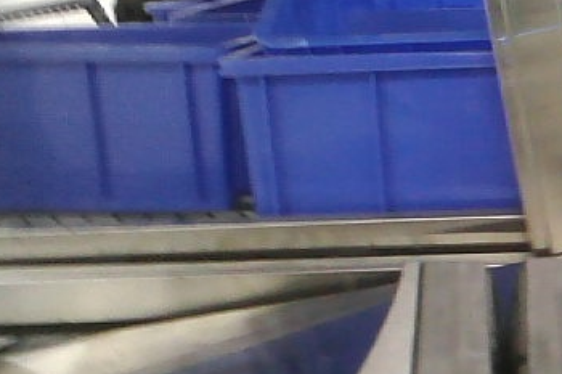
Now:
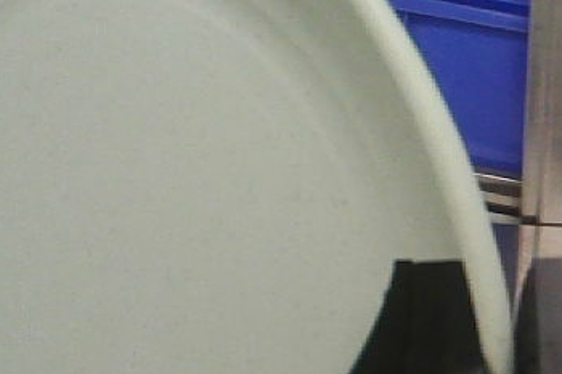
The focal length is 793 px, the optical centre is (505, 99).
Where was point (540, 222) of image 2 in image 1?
[553, 252]
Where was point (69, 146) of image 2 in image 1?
out of view
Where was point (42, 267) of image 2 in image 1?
out of view
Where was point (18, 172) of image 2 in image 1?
out of view
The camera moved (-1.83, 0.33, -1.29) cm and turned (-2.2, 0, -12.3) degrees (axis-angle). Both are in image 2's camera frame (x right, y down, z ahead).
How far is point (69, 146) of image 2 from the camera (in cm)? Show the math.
Same point in image 1: out of view, so can't triangulate
Depth by eye ~ 16.4 cm
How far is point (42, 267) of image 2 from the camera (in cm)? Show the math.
Same point in image 1: out of view, so can't triangulate
Depth by eye ~ 16.4 cm
